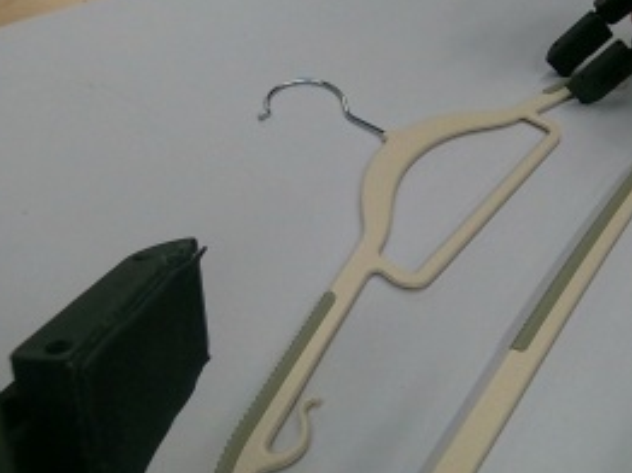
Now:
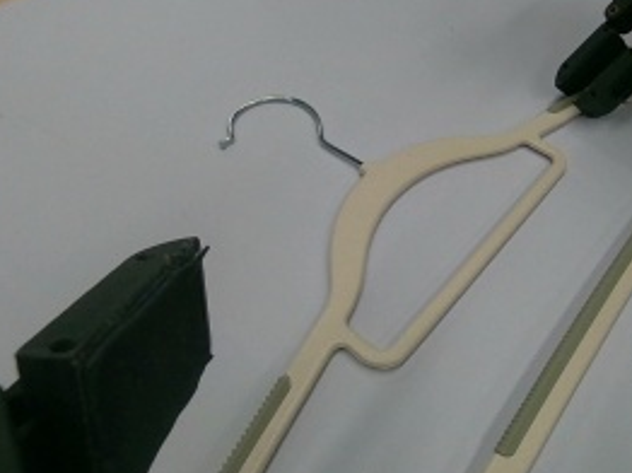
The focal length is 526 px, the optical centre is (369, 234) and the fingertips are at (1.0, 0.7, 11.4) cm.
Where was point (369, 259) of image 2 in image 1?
[395, 205]
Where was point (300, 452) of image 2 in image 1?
[344, 350]
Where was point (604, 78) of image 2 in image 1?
[593, 63]
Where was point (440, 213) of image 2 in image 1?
[453, 172]
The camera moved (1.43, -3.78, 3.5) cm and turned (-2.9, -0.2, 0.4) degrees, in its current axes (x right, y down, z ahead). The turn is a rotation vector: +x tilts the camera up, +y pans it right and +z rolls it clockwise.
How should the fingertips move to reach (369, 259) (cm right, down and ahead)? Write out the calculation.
Same point in image 1: (395, 205)
Lens distortion: small
Without the rotation = (395, 205) rotated by (2.9, 0.2, -0.4) degrees = (397, 178)
Shift in y = 178 - 259 = -81 px
Pixels from centre = 178 - 234 = -56 px
Depth = (focal length × move down - pixels from centre × move ahead) / shift = (526 × (-3.78) - (-56) × 3.5) / (-81) = (-1988.28 - (-196)) / (-81) = -1792.28 / (-81) = 22.1 cm
Right of the camera = (x - centre x) × depth / focal length = (369 - 369) × 22.1 / 526 = 0.0 cm
Down from the camera = (y - centre y) × depth / focal length = (259 - 234) × 22.1 / 526 = 1.1 cm
Offset = (right, down, depth) - fingertips = (0.0, 1.1, 22.1) - (1.0, 0.7, 11.4) = (-1.0, 0.4, 10.7) cm
Between the fingers? no
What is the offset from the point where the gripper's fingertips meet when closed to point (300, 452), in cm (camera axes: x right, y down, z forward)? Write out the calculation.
Same point in image 1: (344, 350)
Lens distortion: small
Without the rotation = (344, 350) rotated by (2.9, 0.2, -0.4) degrees = (347, 323)
Shift in y = 323 - 452 = -129 px
Pixels from centre = 323 - 234 = 89 px
Depth = (focal length × move down - pixels from centre × move ahead) / shift = (526 × (-3.78) - 89 × 3.5) / (-129) = (-1988.28 - 311.5) / (-129) = -2299.78 / (-129) = 17.8 cm
Right of the camera = (x - centre x) × depth / focal length = (300 - 369) × 17.8 / 526 = -2.3 cm
Down from the camera = (y - centre y) × depth / focal length = (452 - 234) × 17.8 / 526 = 7.4 cm
Offset = (right, down, depth) - fingertips = (-2.3, 7.4, 17.8) - (1.0, 0.7, 11.4) = (-3.3, 6.7, 6.4) cm
Between the fingers? no
